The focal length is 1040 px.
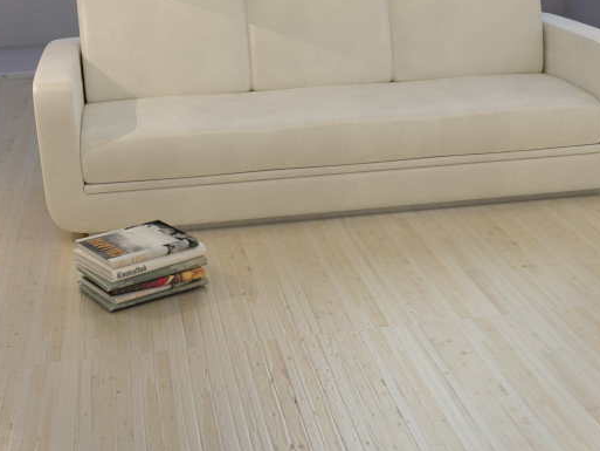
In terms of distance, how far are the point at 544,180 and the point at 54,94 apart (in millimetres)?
1784

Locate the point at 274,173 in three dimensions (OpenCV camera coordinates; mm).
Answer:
(-90, -181, 3662)

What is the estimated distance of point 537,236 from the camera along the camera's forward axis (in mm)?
3533

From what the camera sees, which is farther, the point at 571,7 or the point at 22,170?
the point at 571,7

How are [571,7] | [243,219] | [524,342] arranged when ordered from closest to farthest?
1. [524,342]
2. [243,219]
3. [571,7]

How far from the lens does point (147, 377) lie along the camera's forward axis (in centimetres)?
265

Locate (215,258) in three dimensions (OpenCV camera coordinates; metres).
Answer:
(-0.28, 0.11, 3.44)

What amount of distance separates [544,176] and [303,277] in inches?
44.3

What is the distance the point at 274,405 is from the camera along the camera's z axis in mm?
2483

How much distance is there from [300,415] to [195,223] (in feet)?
4.49

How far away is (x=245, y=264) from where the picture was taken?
11.1 ft

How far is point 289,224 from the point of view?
3736 millimetres

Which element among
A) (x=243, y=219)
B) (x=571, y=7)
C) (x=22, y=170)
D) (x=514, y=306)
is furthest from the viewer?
(x=571, y=7)

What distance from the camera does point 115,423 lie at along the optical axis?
243 cm

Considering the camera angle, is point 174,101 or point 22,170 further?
point 22,170

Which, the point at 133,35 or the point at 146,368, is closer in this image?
the point at 146,368

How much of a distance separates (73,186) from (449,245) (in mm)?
1293

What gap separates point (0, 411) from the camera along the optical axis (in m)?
2.51

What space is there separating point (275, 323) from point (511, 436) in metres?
0.85

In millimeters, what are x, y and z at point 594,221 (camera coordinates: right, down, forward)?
(1042, -12, 3647)

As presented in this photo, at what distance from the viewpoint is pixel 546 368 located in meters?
2.61

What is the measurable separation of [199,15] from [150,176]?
80 cm

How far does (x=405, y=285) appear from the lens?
316 centimetres
